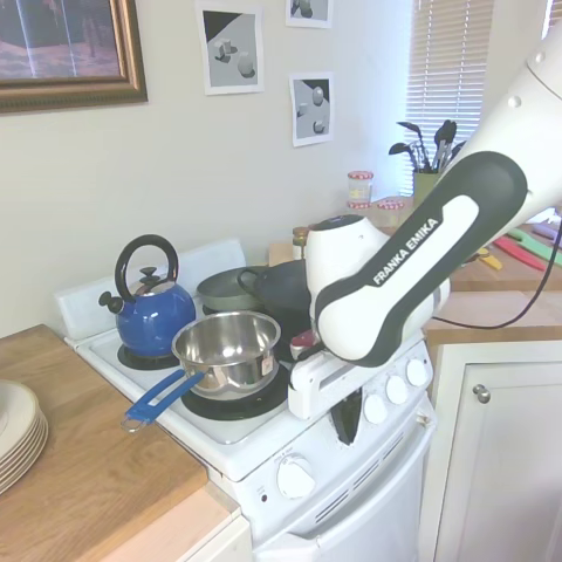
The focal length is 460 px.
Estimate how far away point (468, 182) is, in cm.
36.5
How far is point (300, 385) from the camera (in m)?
0.59
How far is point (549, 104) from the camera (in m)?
0.34
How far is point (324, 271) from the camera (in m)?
0.57
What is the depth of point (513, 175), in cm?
34.8
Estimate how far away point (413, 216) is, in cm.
40.2
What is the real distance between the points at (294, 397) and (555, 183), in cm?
38.3
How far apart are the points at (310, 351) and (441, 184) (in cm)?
29.0
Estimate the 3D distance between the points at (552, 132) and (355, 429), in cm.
49.0
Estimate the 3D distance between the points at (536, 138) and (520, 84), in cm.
5.0
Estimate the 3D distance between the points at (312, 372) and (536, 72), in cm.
39.4
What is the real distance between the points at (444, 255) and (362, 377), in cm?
31.5
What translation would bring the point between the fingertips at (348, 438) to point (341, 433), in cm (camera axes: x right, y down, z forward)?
-1.3, -1.0, -1.0
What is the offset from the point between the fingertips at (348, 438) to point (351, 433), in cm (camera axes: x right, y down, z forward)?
0.2, -1.3, -1.6
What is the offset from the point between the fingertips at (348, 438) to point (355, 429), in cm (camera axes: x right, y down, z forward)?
0.8, -1.9, -1.3
